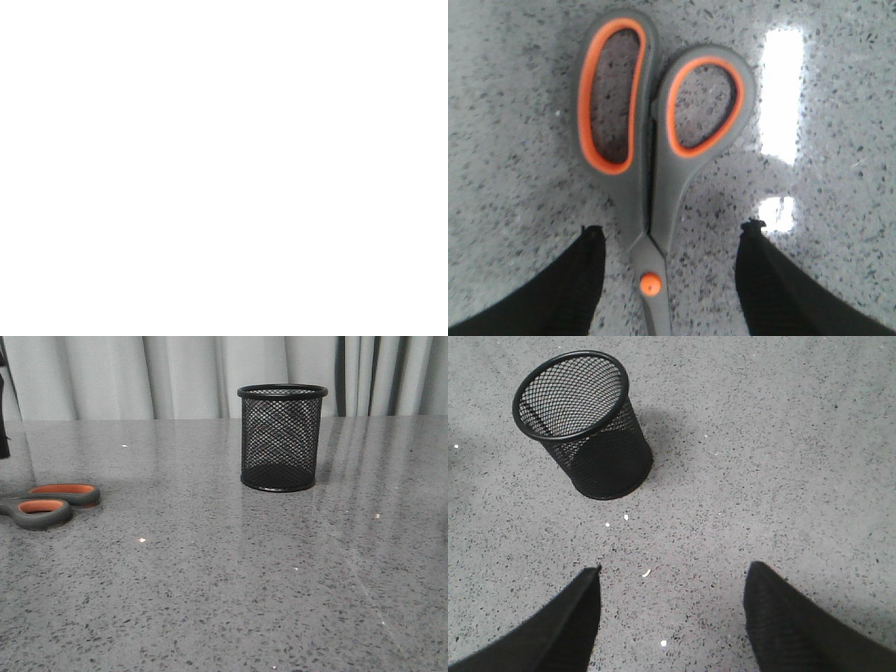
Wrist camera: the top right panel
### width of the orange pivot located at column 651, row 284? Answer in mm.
Just about 10 millimetres.

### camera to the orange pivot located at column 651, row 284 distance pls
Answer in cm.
It's roughly 16.2 centimetres from the lens.

